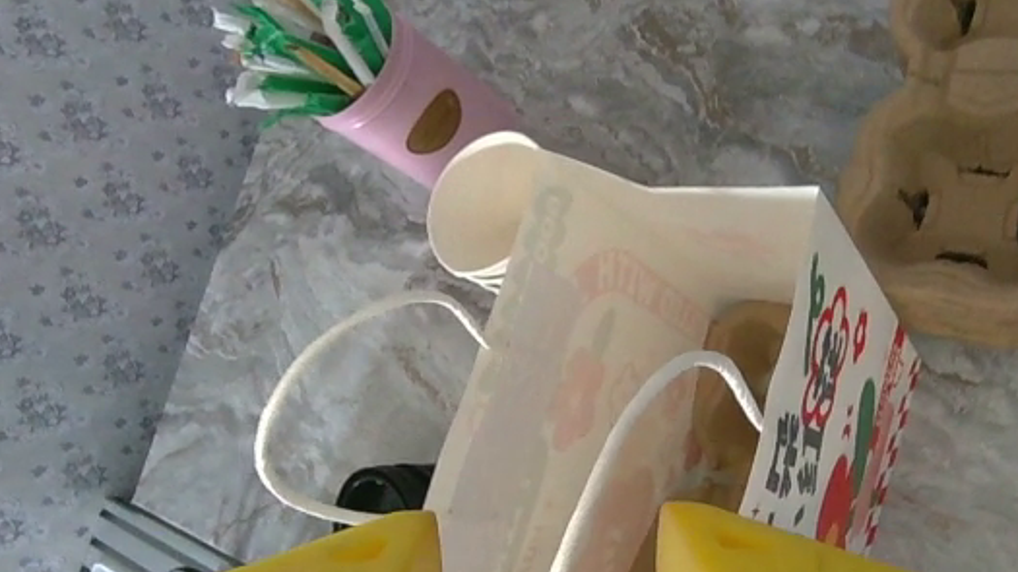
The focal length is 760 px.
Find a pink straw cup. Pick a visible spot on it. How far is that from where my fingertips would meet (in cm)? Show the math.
Where the fingertips would meet: at (550, 543), depth ≈ 9.3 cm
Pink straw cup: at (425, 109), depth ≈ 58.1 cm
Forward = object depth − fingertip depth = 58.1 − 9.3 = 48.8 cm
Right of the fingertips ≈ -9.0 cm
Down from the fingertips ≈ -14.9 cm
Total distance = √(forward² + right² + down²) = √(48.8² + (-9.0)² + (-14.9)²) = 51.8 cm
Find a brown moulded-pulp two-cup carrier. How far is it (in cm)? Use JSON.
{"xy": [976, 196], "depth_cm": 36.7}
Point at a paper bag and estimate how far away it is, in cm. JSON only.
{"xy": [623, 270], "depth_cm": 34.1}
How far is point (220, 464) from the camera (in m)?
0.738
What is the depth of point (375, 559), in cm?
7.6
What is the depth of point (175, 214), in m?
0.860
